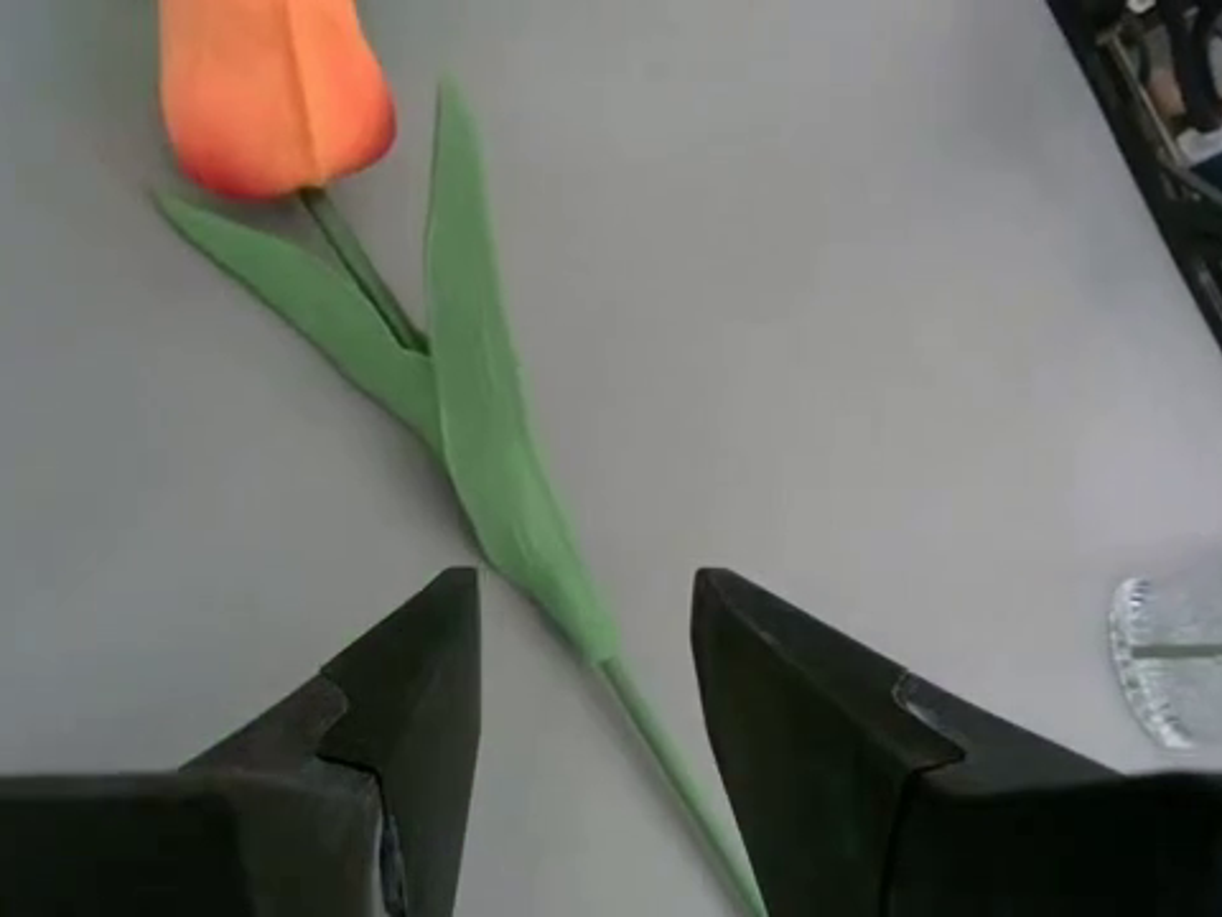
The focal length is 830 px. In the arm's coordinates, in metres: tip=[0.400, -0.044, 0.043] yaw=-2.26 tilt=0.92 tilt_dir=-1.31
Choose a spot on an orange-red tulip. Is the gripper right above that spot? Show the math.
Orange-red tulip: at (281, 115)
Going straight down, the gripper lands at: (411, 648)
Offset right in the picture ~ -0.043 m
Offset up in the picture ~ 0.071 m
Picture right, in the arm's axes = (cos(yaw), sin(yaw)) = (cos(-2.26), sin(-2.26)) = (-0.636, -0.772)
Picture up, in the arm's axes = (-sin(yaw), cos(yaw)) = (0.772, -0.636)
Move = offset right * picture right + offset up * picture up = -0.043 * (-0.636, -0.772) + 0.071 * (0.772, -0.636) = (0.082, -0.012) m
Target = tip + move = (0.400, -0.044) + (0.082, -0.012) = (0.482, -0.056) m
Length of the move = sqrt(0.082**2 + (-0.012)**2) = 0.083 m
Lined up (within 0.02 m)? 0.083 >= 0.02, so no
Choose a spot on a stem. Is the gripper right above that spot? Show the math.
Stem: at (642, 717)
Going straight down, the gripper lands at: (411, 648)
Offset right in the picture ~ 0.053 m
Offset up in the picture ~ -0.009 m
Picture right, in the arm's axes = (cos(yaw), sin(yaw)) = (cos(-2.26), sin(-2.26)) = (-0.636, -0.772)
Picture up, in the arm's axes = (-sin(yaw), cos(yaw)) = (0.772, -0.636)
Move = offset right * picture right + offset up * picture up = 0.053 * (-0.636, -0.772) + (-0.009) * (0.772, -0.636) = (-0.041, -0.035) m
Target = tip + move = (0.400, -0.044) + (-0.041, -0.035) = (0.359, -0.079) m
Length of the move = sqrt((-0.041)**2 + (-0.035)**2) = 0.054 m
Lined up (within 0.02 m)? 0.054 >= 0.02, so no
